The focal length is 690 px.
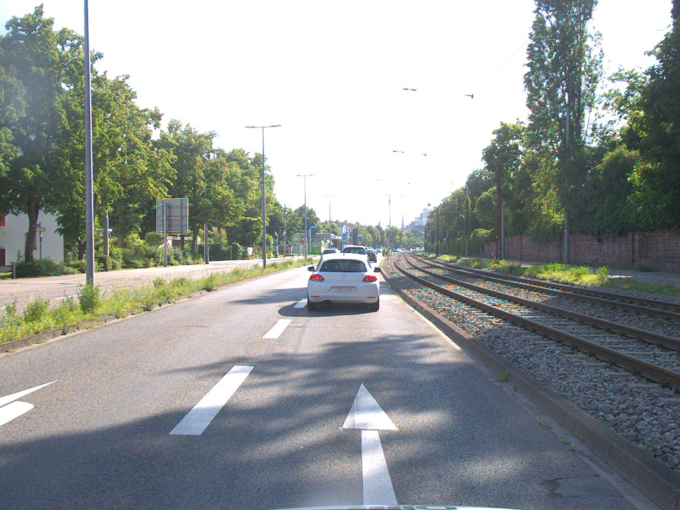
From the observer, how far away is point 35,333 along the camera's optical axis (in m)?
11.0

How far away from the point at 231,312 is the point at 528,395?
9.68 metres

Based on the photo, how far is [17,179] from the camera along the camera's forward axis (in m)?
37.9

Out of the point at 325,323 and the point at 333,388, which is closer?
the point at 333,388

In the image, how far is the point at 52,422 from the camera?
593cm

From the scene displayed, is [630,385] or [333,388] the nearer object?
[630,385]

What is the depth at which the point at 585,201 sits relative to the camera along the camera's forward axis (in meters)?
42.5

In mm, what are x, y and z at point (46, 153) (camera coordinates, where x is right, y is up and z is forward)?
(-15763, 5207, 37510)

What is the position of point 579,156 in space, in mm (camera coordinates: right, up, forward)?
(15569, 6096, 43973)

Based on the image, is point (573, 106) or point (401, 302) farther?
point (573, 106)

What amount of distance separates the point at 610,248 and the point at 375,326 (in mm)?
30632

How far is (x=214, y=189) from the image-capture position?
7523cm

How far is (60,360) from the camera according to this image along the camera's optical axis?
9224mm

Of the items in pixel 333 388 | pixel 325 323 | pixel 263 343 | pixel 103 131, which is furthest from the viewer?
pixel 103 131

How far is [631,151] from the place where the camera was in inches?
1459

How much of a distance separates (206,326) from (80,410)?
6.68 meters

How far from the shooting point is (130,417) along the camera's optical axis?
600 centimetres

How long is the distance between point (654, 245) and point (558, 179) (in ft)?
47.0

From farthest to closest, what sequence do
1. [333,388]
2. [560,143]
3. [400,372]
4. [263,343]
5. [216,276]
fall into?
[560,143], [216,276], [263,343], [400,372], [333,388]

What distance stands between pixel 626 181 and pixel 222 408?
3529 centimetres

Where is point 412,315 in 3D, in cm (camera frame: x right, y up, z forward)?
(159, -126, 1490)

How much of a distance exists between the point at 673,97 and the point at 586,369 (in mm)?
24723

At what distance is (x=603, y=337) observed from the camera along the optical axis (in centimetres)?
1052
